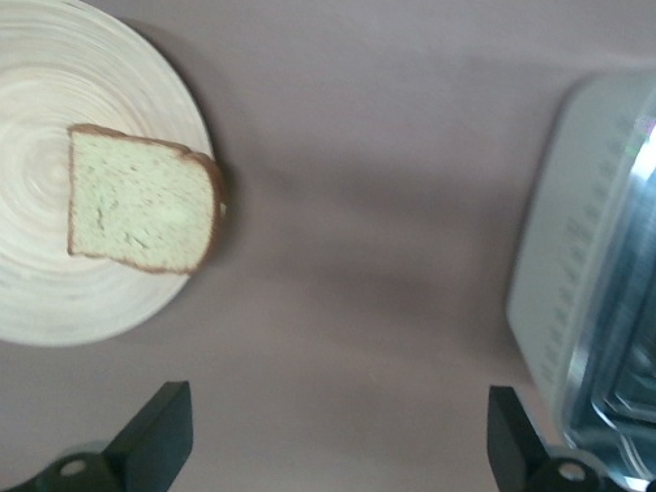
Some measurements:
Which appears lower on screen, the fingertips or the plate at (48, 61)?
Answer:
the fingertips
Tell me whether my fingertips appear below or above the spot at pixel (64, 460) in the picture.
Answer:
above
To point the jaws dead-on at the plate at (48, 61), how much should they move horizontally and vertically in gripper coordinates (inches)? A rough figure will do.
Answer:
11 in left, then 6 in up
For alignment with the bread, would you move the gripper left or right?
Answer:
left
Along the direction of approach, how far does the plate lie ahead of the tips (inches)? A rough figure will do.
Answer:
~11 in
